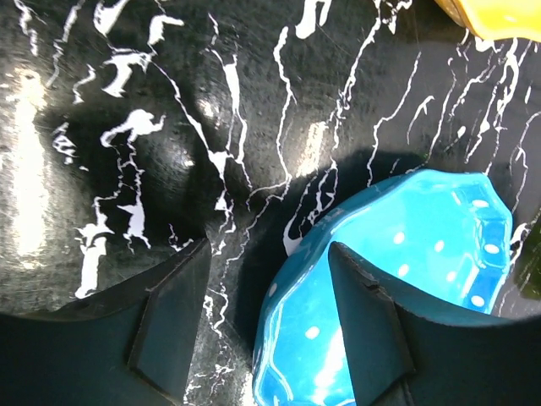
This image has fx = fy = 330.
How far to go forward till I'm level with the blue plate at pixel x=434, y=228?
0.040 m
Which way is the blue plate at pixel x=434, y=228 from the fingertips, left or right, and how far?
Right 0.103 m
